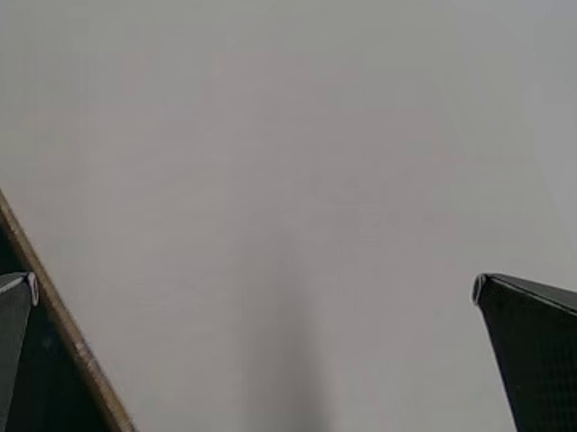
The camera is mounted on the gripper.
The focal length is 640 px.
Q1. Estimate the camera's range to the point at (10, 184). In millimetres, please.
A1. 168 millimetres

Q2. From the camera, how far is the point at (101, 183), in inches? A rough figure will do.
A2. 7 inches

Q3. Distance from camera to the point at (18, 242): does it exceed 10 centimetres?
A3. yep

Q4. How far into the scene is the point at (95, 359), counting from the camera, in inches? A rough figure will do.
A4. 6 inches

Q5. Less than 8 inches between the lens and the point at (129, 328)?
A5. yep

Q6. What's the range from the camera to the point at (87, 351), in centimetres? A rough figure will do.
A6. 15 centimetres

